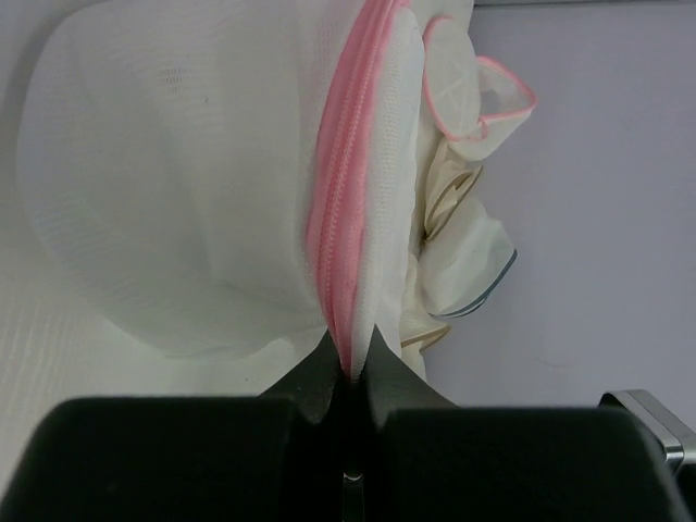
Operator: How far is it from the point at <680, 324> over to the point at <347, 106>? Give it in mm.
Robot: Approximately 705 mm.
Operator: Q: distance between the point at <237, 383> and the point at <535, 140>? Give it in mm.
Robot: Close to 629 mm.
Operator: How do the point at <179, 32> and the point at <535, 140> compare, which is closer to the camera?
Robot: The nearer one is the point at <179, 32>.
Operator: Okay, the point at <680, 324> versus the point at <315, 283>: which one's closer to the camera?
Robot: The point at <315, 283> is nearer the lens.
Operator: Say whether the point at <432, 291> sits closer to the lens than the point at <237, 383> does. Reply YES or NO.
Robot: NO
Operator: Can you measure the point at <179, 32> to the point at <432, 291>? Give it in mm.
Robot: Roughly 529 mm in a straight line.
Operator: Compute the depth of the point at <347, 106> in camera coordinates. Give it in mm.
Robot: Roughly 107 mm from the viewpoint.
